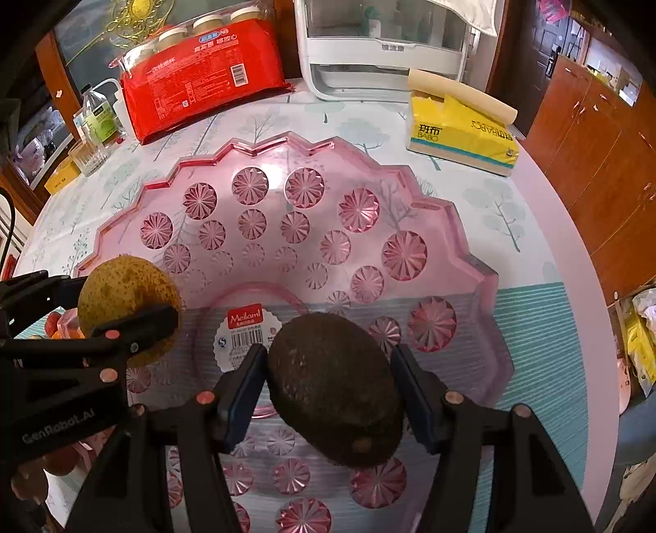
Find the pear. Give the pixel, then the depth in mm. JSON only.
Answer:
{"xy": [123, 291], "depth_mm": 94}

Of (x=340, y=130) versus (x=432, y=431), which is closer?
(x=432, y=431)

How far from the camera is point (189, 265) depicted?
17.4cm

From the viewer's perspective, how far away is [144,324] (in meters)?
0.095

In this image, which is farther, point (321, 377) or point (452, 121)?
point (452, 121)

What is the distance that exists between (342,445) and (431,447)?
0.031 m

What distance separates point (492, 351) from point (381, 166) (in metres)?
0.122

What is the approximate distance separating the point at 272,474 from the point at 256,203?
0.181 meters

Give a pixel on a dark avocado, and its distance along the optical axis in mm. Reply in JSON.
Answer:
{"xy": [334, 385], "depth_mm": 82}

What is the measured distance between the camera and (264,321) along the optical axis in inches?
6.54

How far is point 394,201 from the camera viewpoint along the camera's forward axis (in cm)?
14.2

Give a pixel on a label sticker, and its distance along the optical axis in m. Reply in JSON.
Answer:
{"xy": [246, 331], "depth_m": 0.163}

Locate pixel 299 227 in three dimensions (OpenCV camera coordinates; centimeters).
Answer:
(-2.1, -3.9, 17.5)

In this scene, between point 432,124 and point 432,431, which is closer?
point 432,431

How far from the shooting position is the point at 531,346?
0.149m

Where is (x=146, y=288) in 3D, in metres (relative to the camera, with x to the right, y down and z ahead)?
(-0.097, 0.003, 0.108)

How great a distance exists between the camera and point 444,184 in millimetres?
227

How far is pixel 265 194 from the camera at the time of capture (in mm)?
174

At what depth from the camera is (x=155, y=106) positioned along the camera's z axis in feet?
0.867

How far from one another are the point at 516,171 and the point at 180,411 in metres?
0.401
